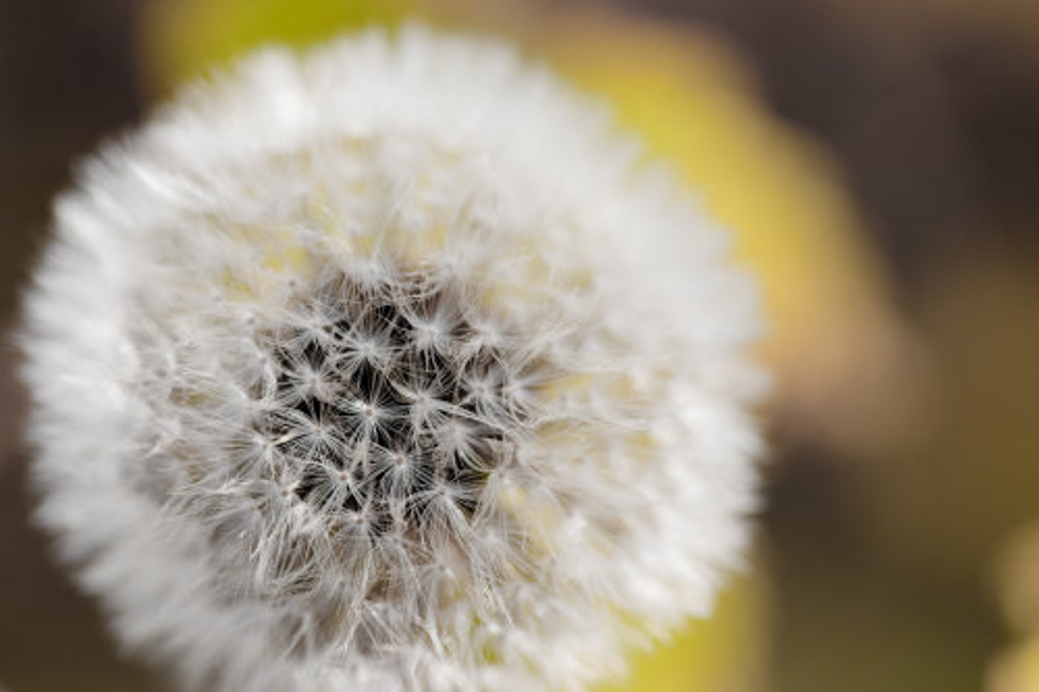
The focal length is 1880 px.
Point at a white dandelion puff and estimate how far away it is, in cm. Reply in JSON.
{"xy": [389, 391], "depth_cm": 11.2}
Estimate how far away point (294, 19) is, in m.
0.153
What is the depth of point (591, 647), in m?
0.112
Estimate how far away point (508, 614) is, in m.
0.110
